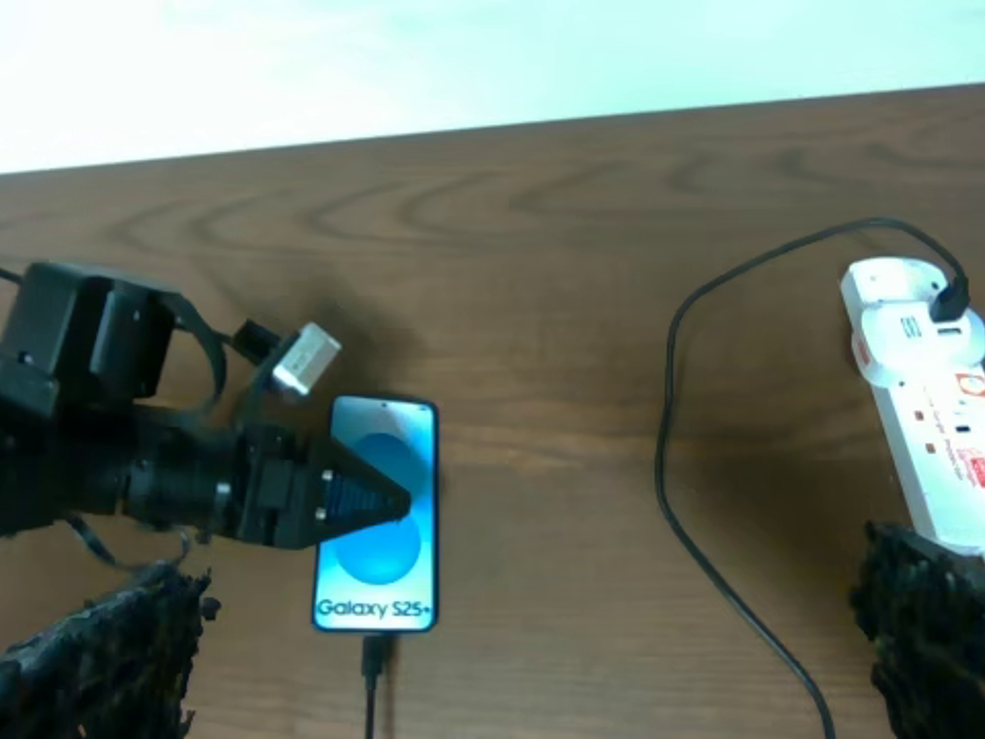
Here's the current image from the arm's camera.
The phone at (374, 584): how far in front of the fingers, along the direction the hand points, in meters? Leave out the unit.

0.254

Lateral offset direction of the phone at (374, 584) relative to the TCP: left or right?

left

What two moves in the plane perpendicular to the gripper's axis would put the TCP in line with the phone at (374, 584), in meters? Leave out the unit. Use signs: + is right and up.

[-0.083, -0.229]

